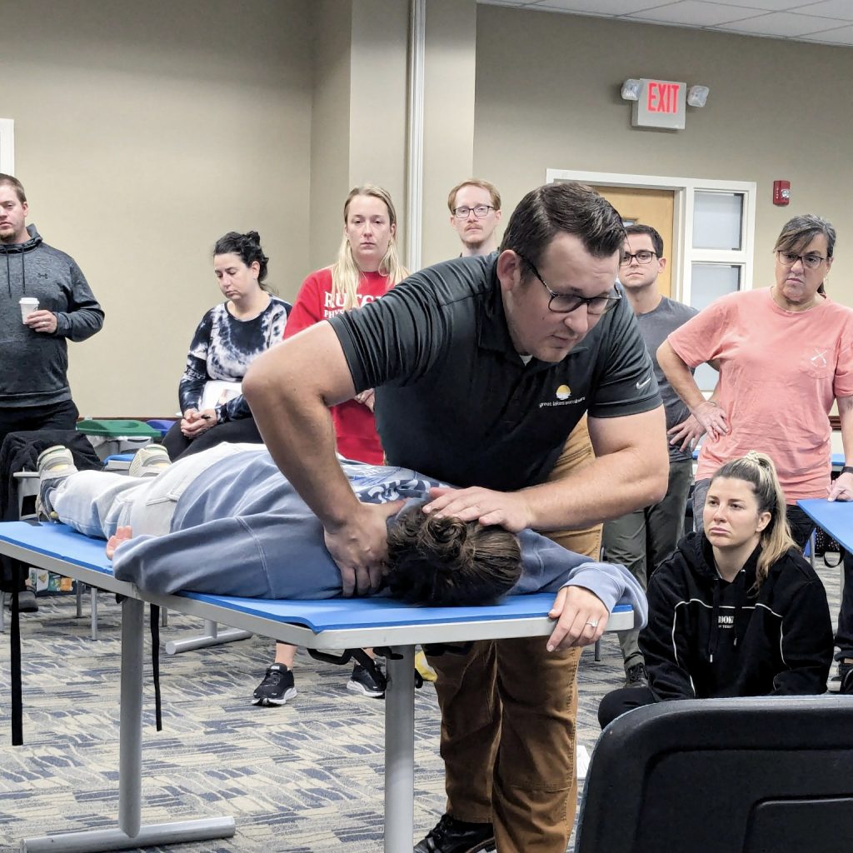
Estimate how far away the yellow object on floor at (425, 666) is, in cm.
350.2
